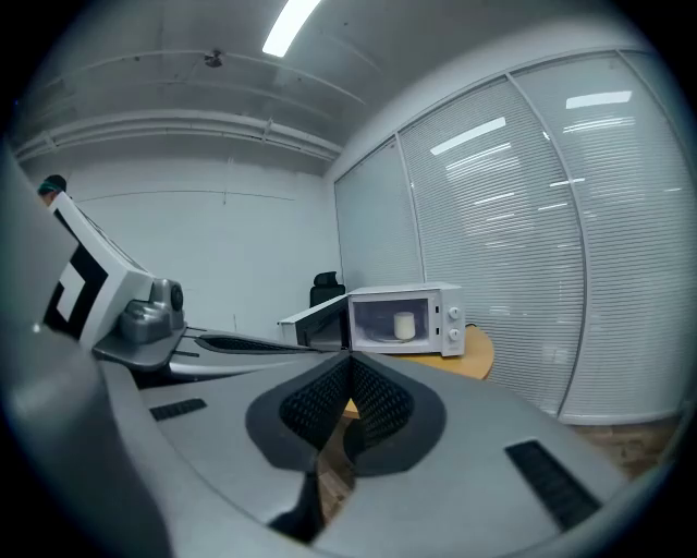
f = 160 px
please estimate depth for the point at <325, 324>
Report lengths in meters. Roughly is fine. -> ~0.4 metres
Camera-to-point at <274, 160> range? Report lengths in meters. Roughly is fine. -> ~1.9 metres
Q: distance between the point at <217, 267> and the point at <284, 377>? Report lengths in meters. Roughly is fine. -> ~2.0 metres
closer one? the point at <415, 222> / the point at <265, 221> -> the point at <415, 222>
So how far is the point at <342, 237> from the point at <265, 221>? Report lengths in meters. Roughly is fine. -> ~1.0 metres
